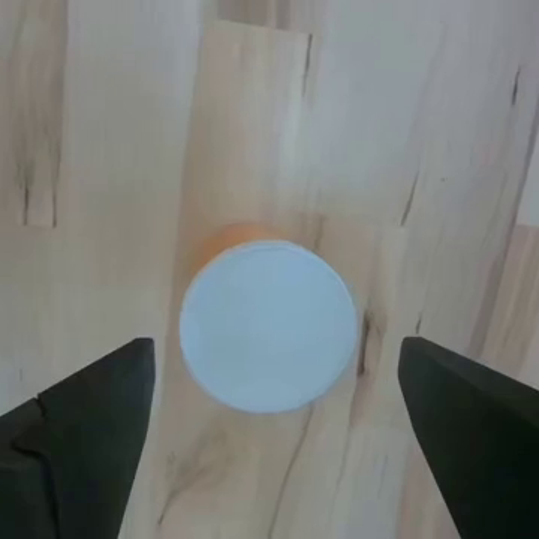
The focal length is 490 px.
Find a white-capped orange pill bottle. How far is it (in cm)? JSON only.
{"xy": [267, 325], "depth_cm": 12.0}
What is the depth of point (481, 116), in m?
0.180
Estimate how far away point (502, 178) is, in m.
0.186
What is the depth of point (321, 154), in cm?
17.8
